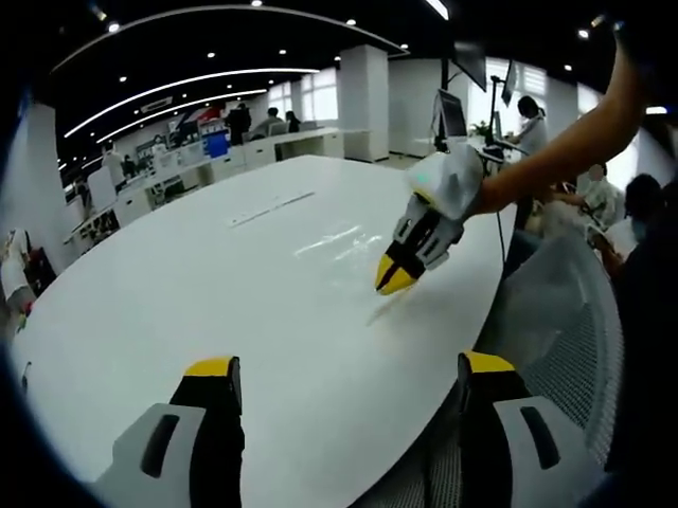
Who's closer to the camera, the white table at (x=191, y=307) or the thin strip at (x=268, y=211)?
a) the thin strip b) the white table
b
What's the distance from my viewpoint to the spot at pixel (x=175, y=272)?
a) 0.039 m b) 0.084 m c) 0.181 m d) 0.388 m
d
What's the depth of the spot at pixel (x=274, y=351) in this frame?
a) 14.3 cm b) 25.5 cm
b
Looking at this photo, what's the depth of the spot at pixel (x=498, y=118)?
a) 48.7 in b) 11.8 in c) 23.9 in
a
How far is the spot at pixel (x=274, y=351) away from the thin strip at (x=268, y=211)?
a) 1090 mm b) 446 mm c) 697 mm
b
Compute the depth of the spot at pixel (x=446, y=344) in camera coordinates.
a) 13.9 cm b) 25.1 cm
b
